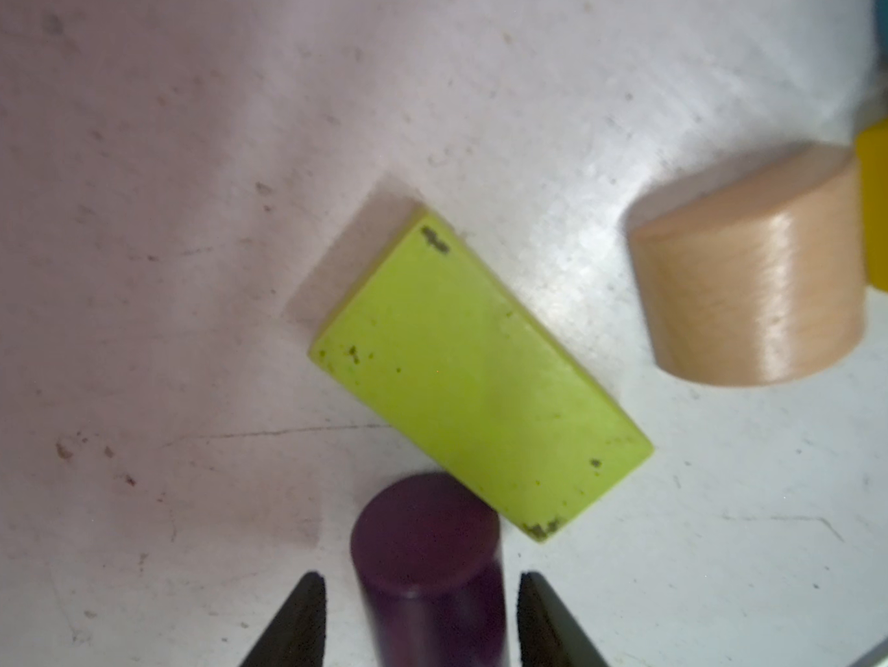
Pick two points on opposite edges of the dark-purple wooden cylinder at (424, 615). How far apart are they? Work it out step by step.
Actual span ≈ 2.5 cm
Edges: (369, 620), (505, 608)
Apparent span = √((505 − 369)² + (620 − 608)²) = 137 px
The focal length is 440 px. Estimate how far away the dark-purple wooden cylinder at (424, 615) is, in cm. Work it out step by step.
Distance from the camera = focal length × actual span / apparent span = 440 × 2.5 / 137 = 8.0 cm
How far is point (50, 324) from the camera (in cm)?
8.2
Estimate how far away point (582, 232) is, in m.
0.08
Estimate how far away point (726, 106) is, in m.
0.07
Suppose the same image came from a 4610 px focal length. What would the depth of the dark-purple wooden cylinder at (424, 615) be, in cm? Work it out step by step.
Distance from the camera = focal length × actual span / apparent span = 4610 × 2.5 / 137 = 84.1 cm
